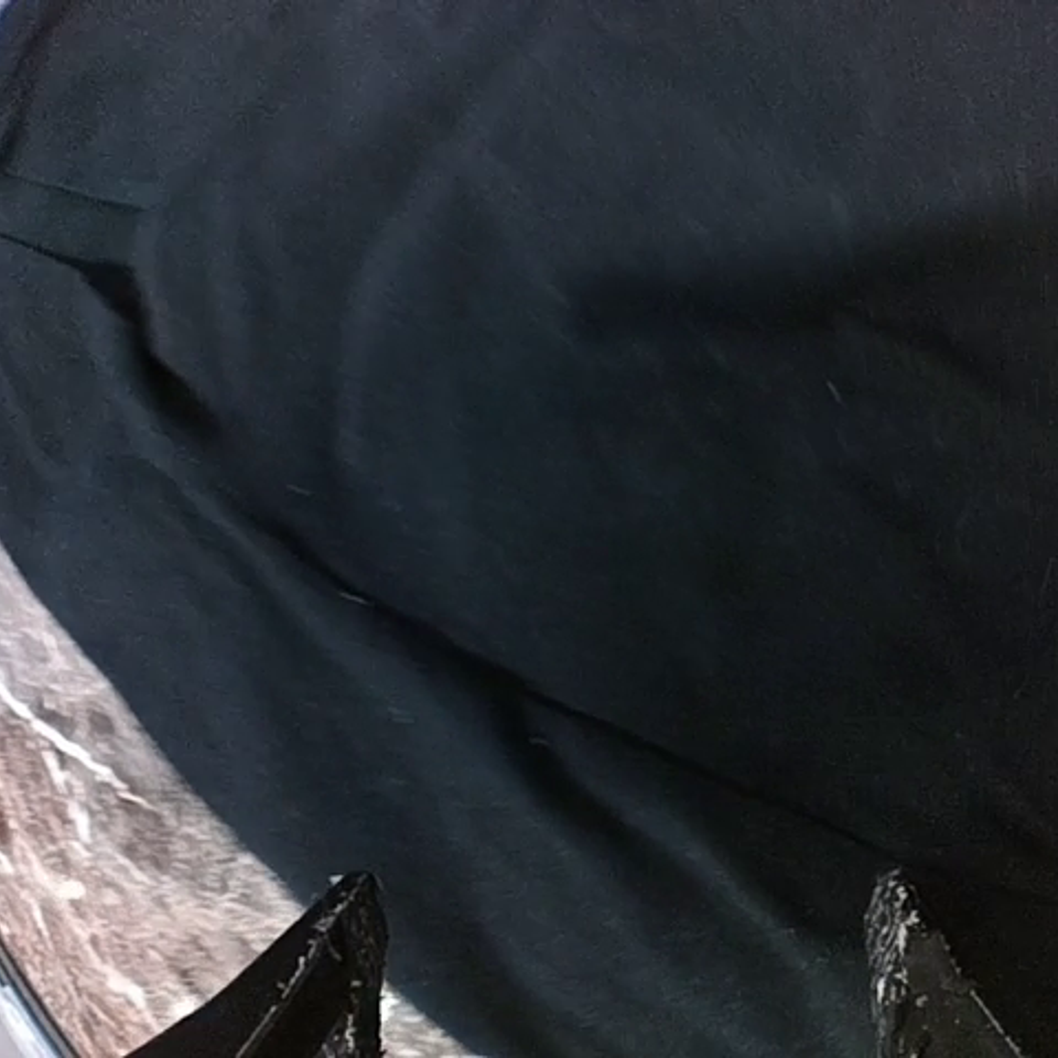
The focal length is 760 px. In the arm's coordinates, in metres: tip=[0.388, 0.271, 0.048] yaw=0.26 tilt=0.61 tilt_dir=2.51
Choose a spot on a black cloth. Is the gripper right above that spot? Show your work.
Black cloth: pixel (651, 474)
Spot straight below the gripper: (688, 849)
Gap right in the picture ≈ -0.006 m
Gap up in the picture ≈ 0.060 m
Picture right, in the arm's axes = (cos(yaw), sin(yaw)) = (cos(0.26), sin(0.26)) = (0.966, 0.257)
Picture up, in the arm's axes = (-sin(yaw), cos(yaw)) = (-0.257, 0.966)
Move = gap right × picture right + gap up × picture up = -0.006 × (0.966, 0.257) + 0.060 × (-0.257, 0.966) = (-0.021, 0.056) m
New position = tip + move = (0.388, 0.271) + (-0.021, 0.056) = (0.367, 0.327) m
Length of the move = √((-0.021)² + 0.056²) = 0.060 m
Lined up (within 0.02 m)? 0.060 ≥ 0.02, so no
